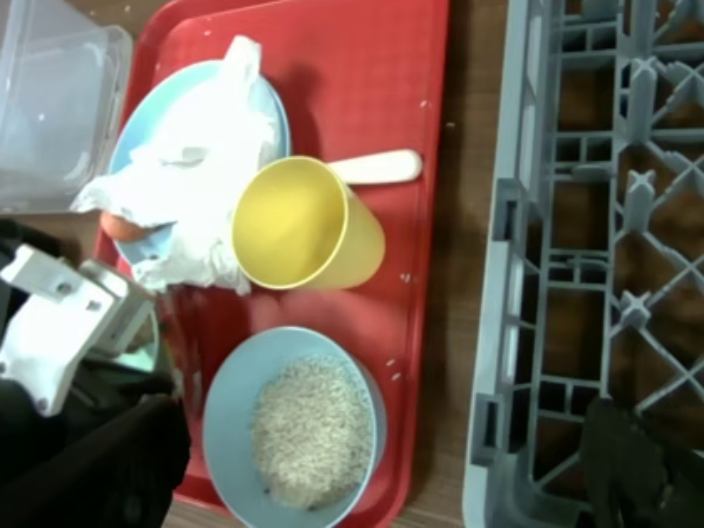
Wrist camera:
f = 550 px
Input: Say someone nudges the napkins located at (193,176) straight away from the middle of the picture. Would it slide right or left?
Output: left
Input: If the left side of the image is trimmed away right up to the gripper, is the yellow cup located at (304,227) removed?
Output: yes
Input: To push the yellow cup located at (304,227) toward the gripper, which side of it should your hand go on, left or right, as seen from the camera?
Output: left
